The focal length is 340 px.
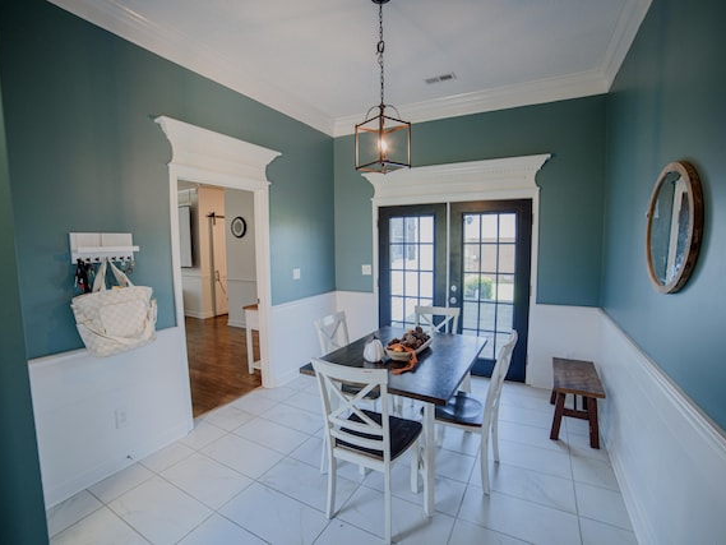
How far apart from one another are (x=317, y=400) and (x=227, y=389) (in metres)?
1.01

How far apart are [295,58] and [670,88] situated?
8.48ft

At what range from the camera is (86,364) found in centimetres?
216

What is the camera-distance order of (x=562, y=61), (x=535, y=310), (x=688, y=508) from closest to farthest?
(x=688, y=508) → (x=562, y=61) → (x=535, y=310)

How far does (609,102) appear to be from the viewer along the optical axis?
310 cm

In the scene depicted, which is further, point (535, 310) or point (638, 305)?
point (535, 310)

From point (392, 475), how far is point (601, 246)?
9.24 feet

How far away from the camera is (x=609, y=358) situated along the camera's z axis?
2795 millimetres

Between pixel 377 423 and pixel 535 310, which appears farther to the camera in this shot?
pixel 535 310

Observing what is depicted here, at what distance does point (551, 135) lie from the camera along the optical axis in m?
3.42

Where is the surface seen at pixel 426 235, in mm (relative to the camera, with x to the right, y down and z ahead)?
(754, -438, 4056)

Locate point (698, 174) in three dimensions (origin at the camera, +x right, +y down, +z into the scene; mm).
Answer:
(1337, -391, 1371)

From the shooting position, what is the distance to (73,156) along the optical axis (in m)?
2.10

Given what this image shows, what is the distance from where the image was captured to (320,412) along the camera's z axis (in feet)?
10.3

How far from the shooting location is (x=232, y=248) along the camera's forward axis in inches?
253

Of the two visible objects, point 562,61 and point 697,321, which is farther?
point 562,61

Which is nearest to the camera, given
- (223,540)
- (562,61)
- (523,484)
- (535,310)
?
(223,540)

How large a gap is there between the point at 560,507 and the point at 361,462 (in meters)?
1.23

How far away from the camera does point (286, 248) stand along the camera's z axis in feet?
12.6

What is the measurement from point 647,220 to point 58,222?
134 inches

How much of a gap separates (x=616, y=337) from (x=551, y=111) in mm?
2252

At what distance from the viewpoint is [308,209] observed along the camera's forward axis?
414cm

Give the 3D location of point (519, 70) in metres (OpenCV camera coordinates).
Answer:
(1.44, -1.85, 3.15)
